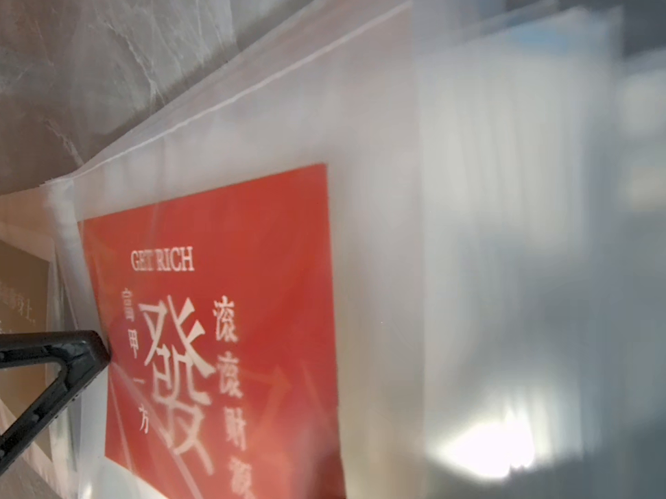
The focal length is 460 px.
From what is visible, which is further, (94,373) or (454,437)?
(94,373)

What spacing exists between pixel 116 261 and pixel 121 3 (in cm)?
9.6

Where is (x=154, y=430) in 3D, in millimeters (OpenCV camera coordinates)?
(-61, 58, 154)

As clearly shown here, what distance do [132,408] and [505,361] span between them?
0.454 feet

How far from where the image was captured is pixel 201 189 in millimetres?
128

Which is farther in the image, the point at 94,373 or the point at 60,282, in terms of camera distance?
the point at 60,282

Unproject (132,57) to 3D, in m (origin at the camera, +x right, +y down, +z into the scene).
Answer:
(-0.077, -0.068, 0.183)

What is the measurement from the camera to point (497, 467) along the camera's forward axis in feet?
0.273

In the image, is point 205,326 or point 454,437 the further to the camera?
point 205,326

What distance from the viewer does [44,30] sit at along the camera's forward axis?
24.2 cm

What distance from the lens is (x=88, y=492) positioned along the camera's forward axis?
0.646ft

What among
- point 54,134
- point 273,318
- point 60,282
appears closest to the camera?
point 273,318

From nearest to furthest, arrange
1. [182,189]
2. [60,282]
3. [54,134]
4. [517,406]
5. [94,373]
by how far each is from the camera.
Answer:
[517,406]
[182,189]
[94,373]
[60,282]
[54,134]

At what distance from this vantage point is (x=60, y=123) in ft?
0.773

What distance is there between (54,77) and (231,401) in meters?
0.199

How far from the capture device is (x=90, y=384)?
0.622ft

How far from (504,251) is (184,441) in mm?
112

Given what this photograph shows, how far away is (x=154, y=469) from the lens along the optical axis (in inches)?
6.16

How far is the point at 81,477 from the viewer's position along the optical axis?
7.94 inches

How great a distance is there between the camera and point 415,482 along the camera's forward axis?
9.2 centimetres

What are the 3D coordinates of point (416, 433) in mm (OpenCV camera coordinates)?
(17, 35, 92)

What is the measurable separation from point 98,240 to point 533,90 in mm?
159
